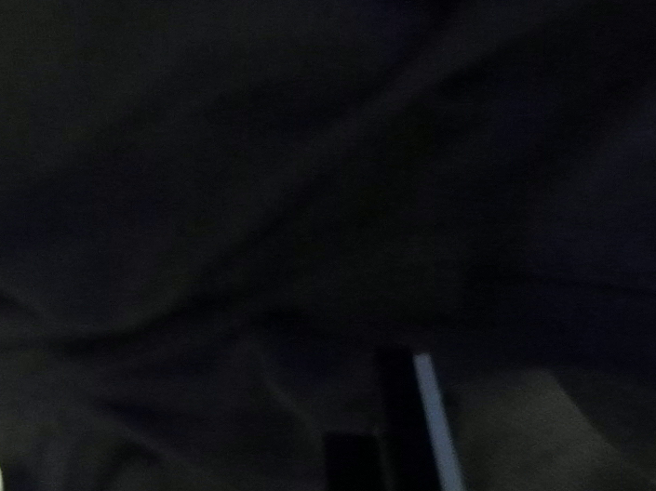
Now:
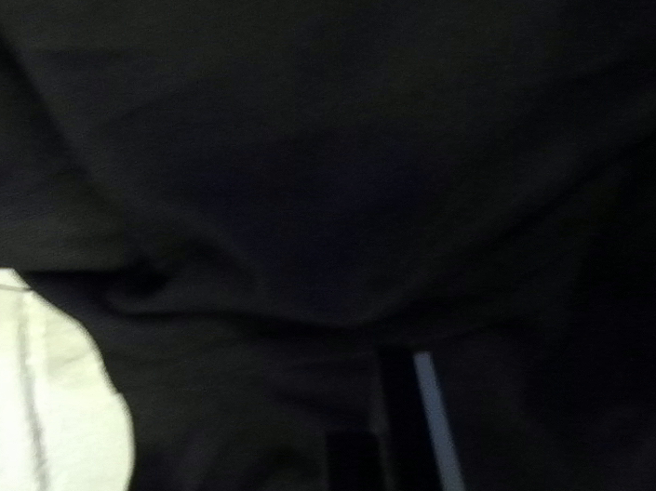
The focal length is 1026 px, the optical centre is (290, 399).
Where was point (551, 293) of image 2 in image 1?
[309, 270]
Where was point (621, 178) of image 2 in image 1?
[339, 159]
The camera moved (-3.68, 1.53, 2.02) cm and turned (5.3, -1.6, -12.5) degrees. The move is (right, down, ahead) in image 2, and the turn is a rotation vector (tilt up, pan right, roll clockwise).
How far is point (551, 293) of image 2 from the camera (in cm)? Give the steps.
In image 1: (309, 270)
Lens distortion: small
With the camera's turn undone = (309, 270) rotated by (-5.3, 1.6, 12.5) degrees = (354, 375)
Shift in x = 354 − 551 = -197 px
Pixels from centre = 354 − 290 = 64 px
Depth = (focal length × move right − pixels from centre × move ahead) ÷ shift = (1026 × (-3.68) − 64 × 2.02) ÷ (-197) = (-3775.68 − 129.28) ÷ (-197) = -3904.96 ÷ (-197) = 19.8 cm
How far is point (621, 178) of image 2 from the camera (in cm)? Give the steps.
In image 1: (339, 159)
Lens distortion: small
With the camera's turn undone = (339, 159) rotated by (-5.3, 1.6, 12.5) degrees = (406, 275)
Shift in x = 406 − 621 = -215 px
Pixels from centre = 406 − 290 = 116 px
Depth = (focal length × move right − pixels from centre × move ahead) ÷ shift = (1026 × (-3.68) − 116 × 2.02) ÷ (-215) = (-3775.68 − 234.32) ÷ (-215) = -4010 ÷ (-215) = 18.7 cm
